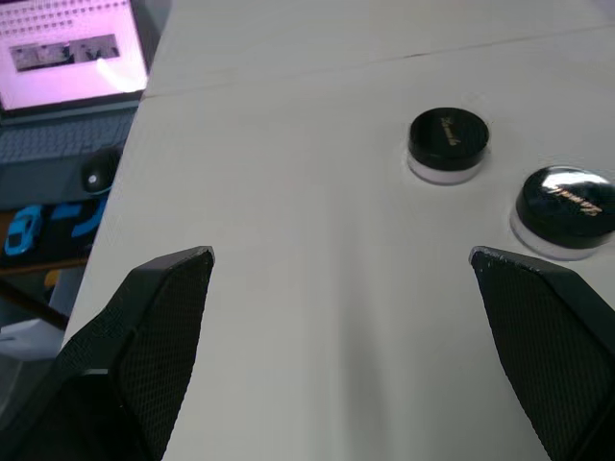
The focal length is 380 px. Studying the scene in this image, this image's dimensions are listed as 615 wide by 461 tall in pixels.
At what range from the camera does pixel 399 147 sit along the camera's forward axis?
11.64 inches

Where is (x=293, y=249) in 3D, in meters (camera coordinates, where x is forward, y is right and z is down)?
(0.256, -0.009, 0.013)

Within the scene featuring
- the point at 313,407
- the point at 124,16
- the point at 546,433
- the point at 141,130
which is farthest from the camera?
the point at 124,16

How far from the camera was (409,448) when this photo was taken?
174 mm

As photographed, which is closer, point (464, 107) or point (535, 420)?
point (535, 420)

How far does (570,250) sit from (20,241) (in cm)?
62.9

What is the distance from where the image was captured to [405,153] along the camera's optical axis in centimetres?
29.1

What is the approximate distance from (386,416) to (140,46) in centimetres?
74.2

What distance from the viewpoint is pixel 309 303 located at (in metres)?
0.23

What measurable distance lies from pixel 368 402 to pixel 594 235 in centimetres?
15.2

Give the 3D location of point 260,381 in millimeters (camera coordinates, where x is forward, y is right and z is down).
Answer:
(206, -26, 83)

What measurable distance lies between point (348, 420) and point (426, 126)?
0.20m

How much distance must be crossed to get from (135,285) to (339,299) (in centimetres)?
17.0

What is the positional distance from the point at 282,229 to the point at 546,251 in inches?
6.49

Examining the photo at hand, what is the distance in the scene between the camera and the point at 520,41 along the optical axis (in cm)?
35.7

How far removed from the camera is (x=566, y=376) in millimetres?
64

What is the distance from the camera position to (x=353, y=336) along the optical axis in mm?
214

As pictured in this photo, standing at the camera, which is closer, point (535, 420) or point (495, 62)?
point (535, 420)

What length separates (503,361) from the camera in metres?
0.08

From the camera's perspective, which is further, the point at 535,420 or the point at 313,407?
the point at 313,407

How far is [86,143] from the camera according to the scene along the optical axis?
63.5 cm

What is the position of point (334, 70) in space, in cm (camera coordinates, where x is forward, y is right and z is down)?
(38.1, 2.8, -16.1)

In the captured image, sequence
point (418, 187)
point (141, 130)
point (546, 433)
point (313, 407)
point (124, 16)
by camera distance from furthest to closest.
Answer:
point (124, 16) > point (141, 130) > point (418, 187) > point (313, 407) > point (546, 433)
